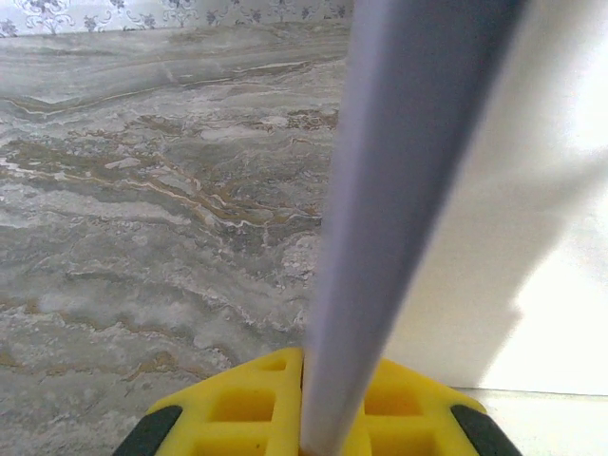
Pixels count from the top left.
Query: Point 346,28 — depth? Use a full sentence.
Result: In camera coordinates, point 346,28 has a depth of 15.7 in.
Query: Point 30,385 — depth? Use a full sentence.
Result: In camera coordinates, point 30,385 has a depth of 4.3 in.
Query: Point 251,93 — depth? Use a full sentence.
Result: In camera coordinates, point 251,93 has a depth of 10.3 in.
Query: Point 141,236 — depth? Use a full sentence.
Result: In camera coordinates, point 141,236 has a depth of 6.1 in.
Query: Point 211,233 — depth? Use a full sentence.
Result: In camera coordinates, point 211,233 has a depth of 6.3 in.
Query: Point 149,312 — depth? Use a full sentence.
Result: In camera coordinates, point 149,312 has a depth of 5.1 in.
